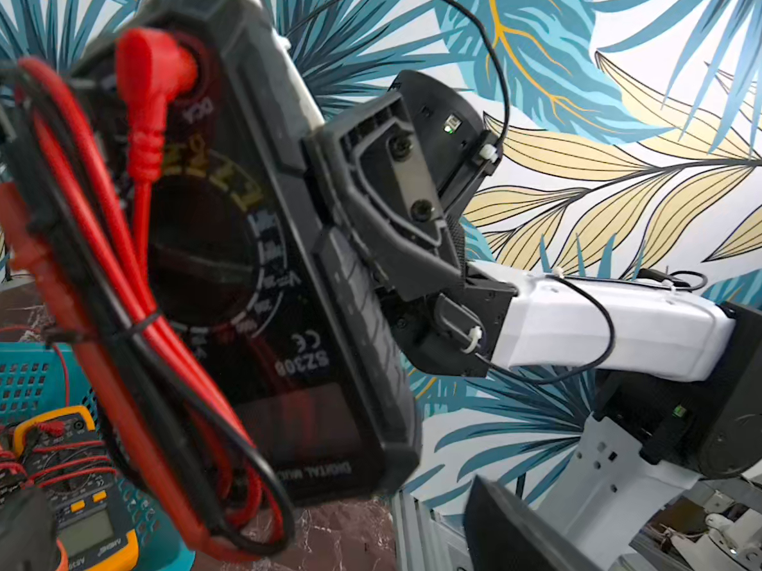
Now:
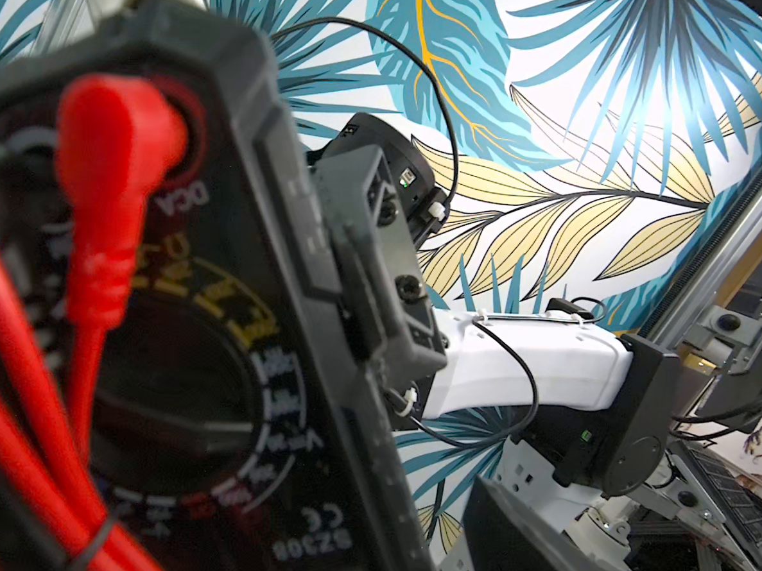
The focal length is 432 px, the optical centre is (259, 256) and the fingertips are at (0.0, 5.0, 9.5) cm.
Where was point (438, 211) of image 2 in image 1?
[489, 153]
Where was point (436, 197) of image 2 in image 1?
[487, 139]
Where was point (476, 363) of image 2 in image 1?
[547, 315]
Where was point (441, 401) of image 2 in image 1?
[511, 350]
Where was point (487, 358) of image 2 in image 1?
[560, 312]
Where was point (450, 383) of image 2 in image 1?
[519, 333]
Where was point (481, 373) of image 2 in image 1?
[554, 326]
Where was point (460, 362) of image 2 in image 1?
[530, 312]
